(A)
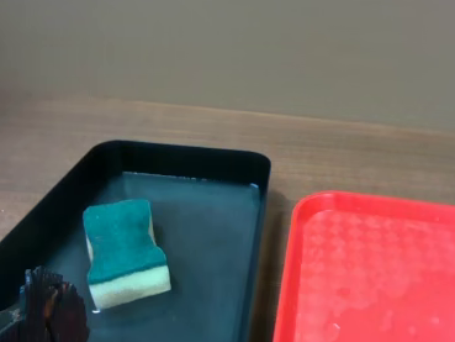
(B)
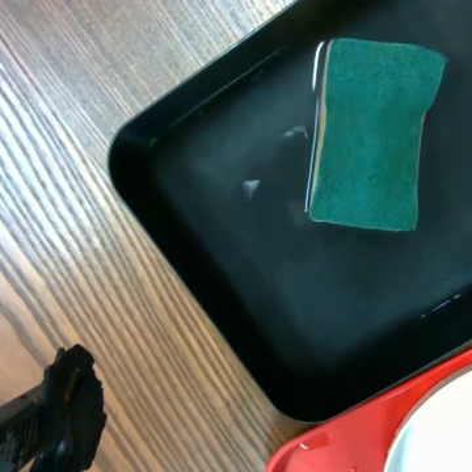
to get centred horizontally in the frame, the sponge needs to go left.
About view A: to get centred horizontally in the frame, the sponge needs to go right.
